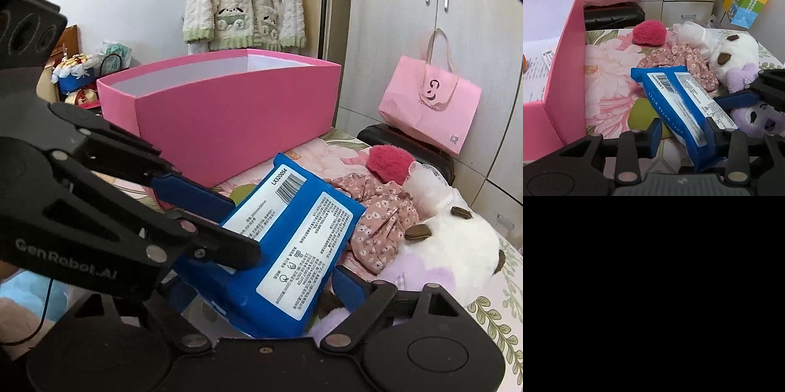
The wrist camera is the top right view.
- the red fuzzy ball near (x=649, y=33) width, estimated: 2.4 inches.
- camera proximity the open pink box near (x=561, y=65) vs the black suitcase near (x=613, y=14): The open pink box.
